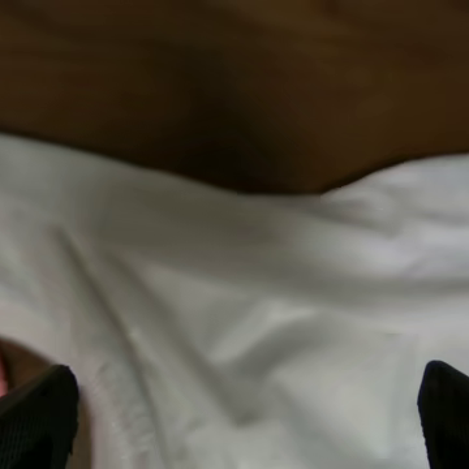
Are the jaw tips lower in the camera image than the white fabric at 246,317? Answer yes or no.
yes

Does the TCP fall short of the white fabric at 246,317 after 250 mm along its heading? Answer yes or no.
no

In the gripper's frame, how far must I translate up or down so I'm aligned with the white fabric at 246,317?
down 68 mm

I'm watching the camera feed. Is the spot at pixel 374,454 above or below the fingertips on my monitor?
below

